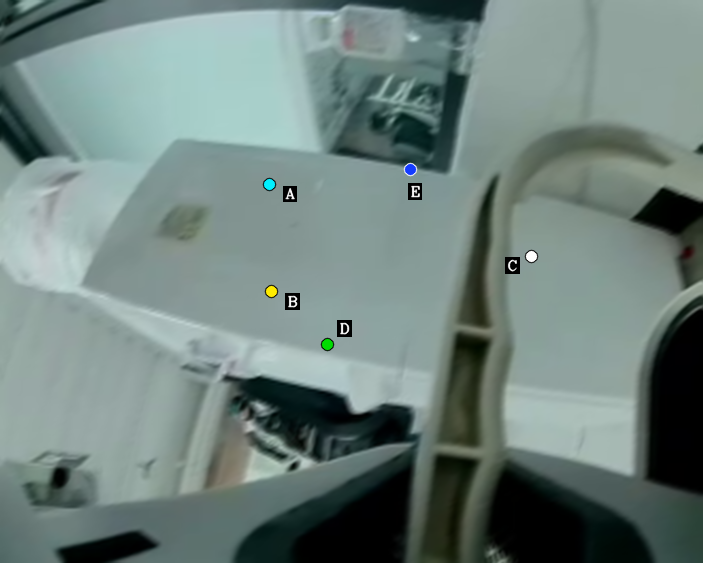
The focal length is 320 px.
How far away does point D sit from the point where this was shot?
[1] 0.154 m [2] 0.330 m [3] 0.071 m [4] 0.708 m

[2] 0.330 m

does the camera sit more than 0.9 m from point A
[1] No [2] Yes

[1] No

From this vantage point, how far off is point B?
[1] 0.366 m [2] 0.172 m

[1] 0.366 m

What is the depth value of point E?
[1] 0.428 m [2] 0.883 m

[1] 0.428 m

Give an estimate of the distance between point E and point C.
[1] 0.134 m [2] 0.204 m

[2] 0.204 m

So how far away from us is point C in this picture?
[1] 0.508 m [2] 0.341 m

[2] 0.341 m

